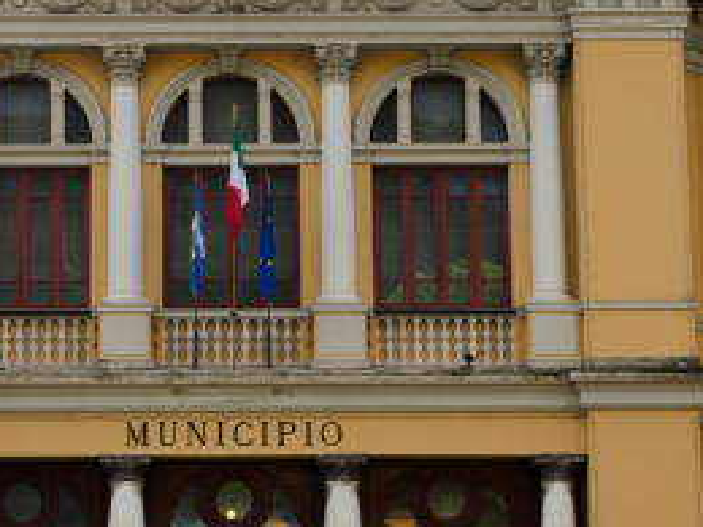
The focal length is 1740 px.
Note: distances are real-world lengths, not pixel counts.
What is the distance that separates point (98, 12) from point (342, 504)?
271 inches

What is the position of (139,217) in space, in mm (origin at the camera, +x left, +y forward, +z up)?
(2653, 21711, 576)

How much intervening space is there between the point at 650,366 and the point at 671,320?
667mm

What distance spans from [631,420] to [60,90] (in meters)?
8.24

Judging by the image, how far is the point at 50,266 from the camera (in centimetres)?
2200

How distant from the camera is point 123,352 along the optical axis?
21.3 metres

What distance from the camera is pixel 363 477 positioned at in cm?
2195

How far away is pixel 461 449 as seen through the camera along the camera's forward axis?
21.5 metres

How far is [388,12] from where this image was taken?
73.1ft

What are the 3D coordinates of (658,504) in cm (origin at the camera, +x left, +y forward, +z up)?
(-368, 2125, -290)

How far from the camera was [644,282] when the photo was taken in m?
21.7

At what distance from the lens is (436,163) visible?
884 inches

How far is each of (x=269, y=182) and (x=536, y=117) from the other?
3.47 m

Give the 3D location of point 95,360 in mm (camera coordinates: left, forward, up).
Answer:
(3158, 21410, -1203)

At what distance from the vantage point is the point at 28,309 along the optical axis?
847 inches

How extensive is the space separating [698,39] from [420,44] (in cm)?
406

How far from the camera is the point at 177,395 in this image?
21191mm

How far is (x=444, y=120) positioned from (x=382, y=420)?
408 centimetres
